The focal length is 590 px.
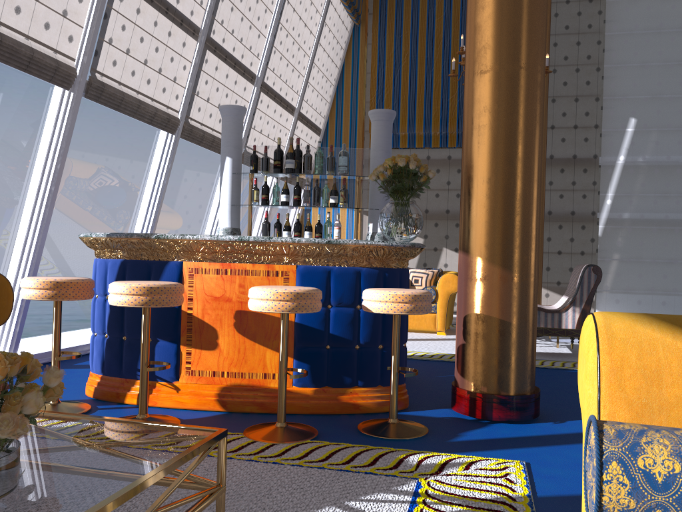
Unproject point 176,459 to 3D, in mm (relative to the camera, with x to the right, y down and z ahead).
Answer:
(-485, 537, 1613)

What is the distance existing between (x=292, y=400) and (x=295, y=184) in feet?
6.63

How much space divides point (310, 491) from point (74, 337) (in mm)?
6567

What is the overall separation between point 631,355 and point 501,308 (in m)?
2.28

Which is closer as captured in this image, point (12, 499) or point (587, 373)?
point (587, 373)

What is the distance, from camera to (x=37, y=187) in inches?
178

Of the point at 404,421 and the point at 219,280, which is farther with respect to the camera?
the point at 219,280

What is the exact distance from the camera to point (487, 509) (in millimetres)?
2247

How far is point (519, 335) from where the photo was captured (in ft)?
11.6

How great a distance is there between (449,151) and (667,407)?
353 inches

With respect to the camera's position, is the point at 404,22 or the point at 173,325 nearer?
the point at 173,325

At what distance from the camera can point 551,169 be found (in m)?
9.51

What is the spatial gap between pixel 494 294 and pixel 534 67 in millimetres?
1384

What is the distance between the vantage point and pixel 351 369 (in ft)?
11.9

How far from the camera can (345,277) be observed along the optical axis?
142 inches

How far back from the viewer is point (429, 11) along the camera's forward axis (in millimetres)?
9809

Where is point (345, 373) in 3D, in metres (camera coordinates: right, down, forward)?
(-0.05, 0.68, 3.61)

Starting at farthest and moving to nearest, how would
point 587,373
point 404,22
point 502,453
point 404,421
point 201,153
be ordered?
point 201,153 → point 404,22 → point 404,421 → point 502,453 → point 587,373

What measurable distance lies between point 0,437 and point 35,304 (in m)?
25.7

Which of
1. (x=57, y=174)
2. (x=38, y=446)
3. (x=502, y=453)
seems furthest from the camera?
(x=57, y=174)

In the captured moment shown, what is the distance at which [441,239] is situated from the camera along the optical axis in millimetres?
9891

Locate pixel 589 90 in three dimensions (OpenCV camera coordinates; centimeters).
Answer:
(375, -273, 939)

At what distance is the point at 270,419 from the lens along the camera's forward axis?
3.46 m
